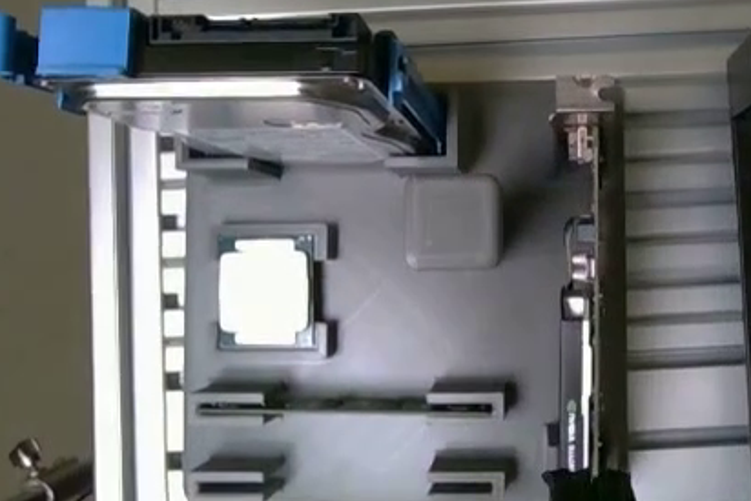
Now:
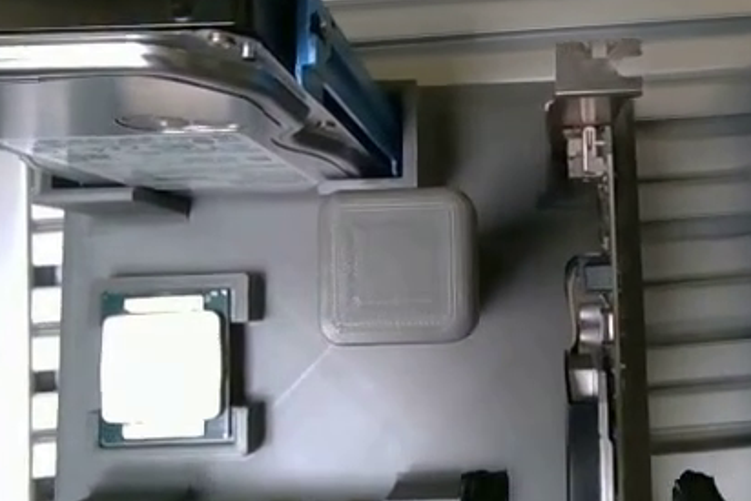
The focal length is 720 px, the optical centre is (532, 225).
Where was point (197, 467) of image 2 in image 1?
[288, 367]
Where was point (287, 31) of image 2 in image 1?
[383, 69]
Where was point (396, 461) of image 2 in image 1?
[435, 367]
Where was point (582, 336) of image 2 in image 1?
[574, 275]
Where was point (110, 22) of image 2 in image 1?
[282, 70]
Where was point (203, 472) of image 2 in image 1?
[292, 371]
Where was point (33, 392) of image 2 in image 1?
[164, 309]
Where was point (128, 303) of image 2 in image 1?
[238, 244]
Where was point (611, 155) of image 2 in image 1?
[597, 147]
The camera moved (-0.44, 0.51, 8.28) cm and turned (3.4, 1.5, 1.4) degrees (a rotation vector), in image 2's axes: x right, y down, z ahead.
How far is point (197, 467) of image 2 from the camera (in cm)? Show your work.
Same point in image 1: (288, 367)
Lens distortion: small
Without the rotation = (288, 367) rotated by (-3.4, -1.5, -1.4) degrees = (267, 420)
Parallax in x = 267 - 197 = 70 px
Pixels from centre = 267 - 532 = -265 px
Depth = (focal length * move right - pixels from centre * move ahead) / parallax = (720 * (-0.44) - (-265) * 8.28) / 70 = (-316.8 - (-2194.2)) / 70 = 1877.4 / 70 = 26.8 cm
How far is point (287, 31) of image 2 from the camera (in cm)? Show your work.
Same point in image 1: (383, 69)
Lens distortion: small
Without the rotation = (383, 69) rotated by (-3.4, -1.5, -1.4) degrees = (362, 116)
Parallax in y = 116 - 31 = 85 px
Pixels from centre = 116 - 225 = -109 px
Depth = (focal length * move down - pixels from centre * move ahead) / parallax = (720 * 0.51 - (-109) * 8.28) / 85 = (367.2 - (-902.52)) / 85 = 1269.72 / 85 = 14.9 cm
